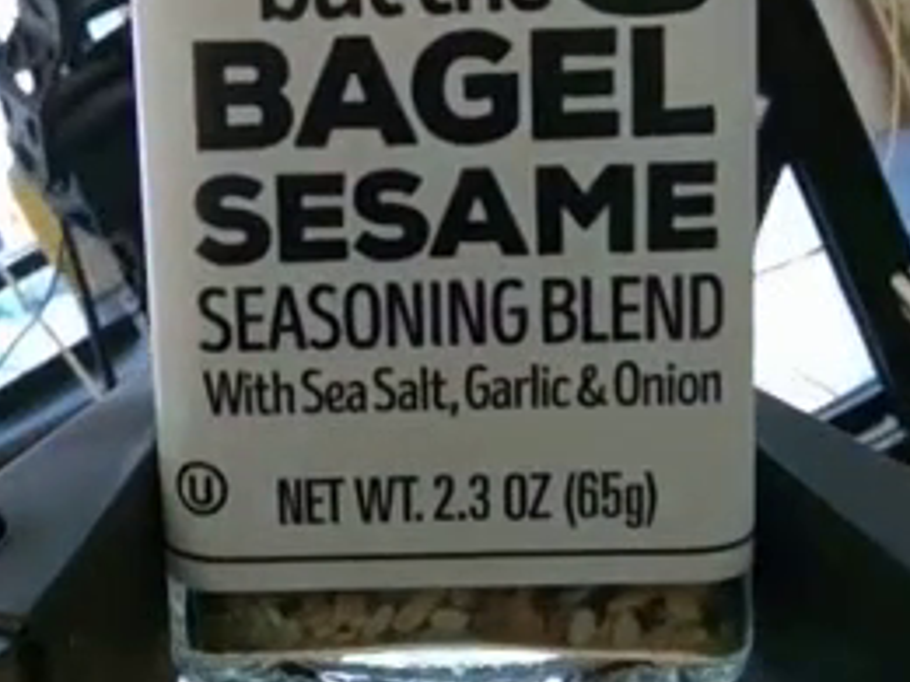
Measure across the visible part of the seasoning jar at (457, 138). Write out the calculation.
True size: about 4.2 cm
Edges: (145, 138), (750, 138)
Size in pixels = 750 - 145 = 605 px
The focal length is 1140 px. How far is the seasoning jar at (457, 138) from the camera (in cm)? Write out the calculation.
Distance from the camera = focal length * true size / size in pixels = 1140 * 4.2 / 605 = 7.9 cm
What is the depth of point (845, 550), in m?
0.07
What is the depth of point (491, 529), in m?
0.08
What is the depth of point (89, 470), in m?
0.08
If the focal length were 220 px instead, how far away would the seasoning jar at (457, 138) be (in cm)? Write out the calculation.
Distance from the camera = focal length * true size / size in pixels = 220 * 4.2 / 605 = 1.5 cm
